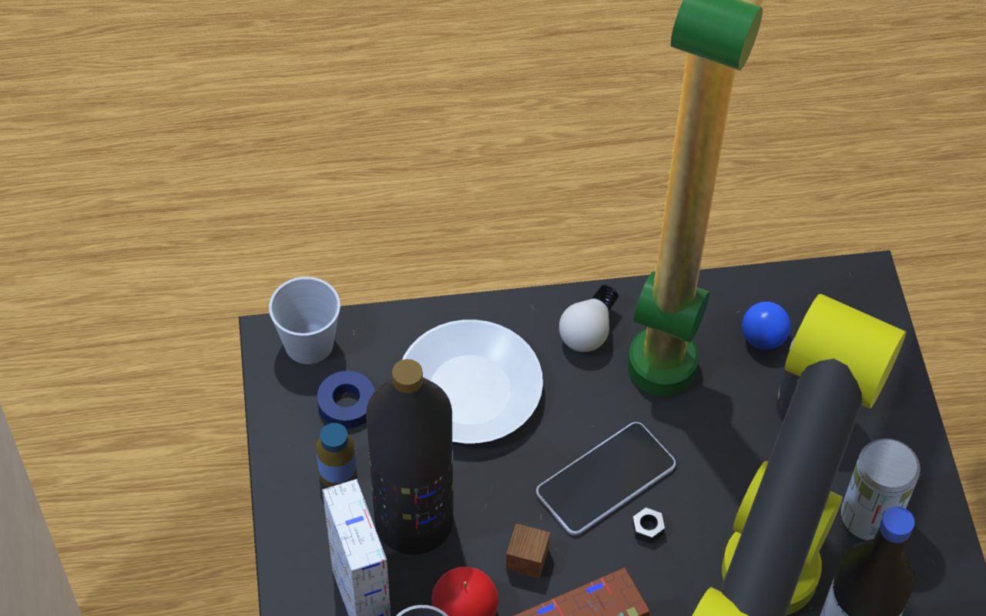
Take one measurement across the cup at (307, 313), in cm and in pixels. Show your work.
Physical span ≈ 9.7 cm
Edges: (292, 279), (326, 355)
Span in pixels = √((326 − 292)² + (355 − 279)²) = 83 px
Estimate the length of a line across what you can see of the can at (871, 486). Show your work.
Physical span ≈ 6.4 cm
Edges: (851, 478), (908, 501)
Span in pixels = √((908 − 851)² + (501 − 478)²) = 61 px
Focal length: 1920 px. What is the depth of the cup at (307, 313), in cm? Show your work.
Depth = focal length × physical span / span in pixels = 1920 × 9.7 / 83 = 224.4 cm
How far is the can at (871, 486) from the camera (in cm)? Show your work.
Depth = focal length × physical span / span in pixels = 1920 × 6.4 / 61 = 201.4 cm
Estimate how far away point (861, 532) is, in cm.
212.4
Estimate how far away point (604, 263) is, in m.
3.299
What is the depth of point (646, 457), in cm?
218.4
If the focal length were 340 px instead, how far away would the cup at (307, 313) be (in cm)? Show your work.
Depth = focal length × physical span / span in pixels = 340 × 9.7 / 83 = 39.7 cm
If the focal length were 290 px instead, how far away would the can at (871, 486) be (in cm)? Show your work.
Depth = focal length × physical span / span in pixels = 290 × 6.4 / 61 = 30.4 cm
